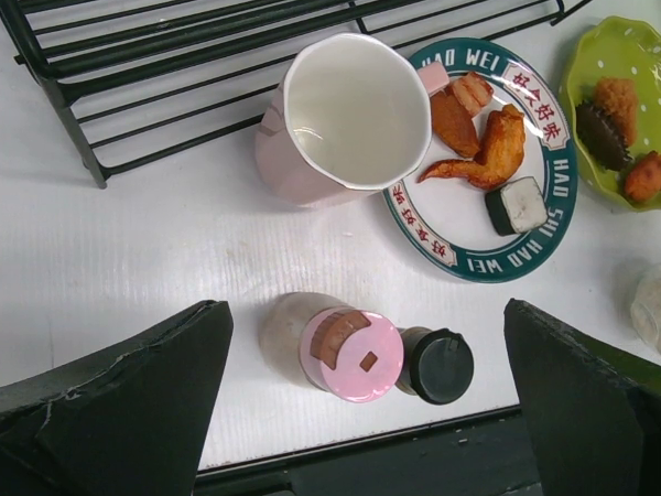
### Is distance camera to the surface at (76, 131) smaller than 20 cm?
nope

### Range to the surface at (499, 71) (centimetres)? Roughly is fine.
40 cm

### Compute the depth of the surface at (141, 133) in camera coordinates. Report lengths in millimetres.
314 mm

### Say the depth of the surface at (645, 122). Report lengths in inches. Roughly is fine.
18 in

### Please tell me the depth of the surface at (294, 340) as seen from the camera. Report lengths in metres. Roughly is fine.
0.29 m

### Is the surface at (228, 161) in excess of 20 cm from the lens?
yep

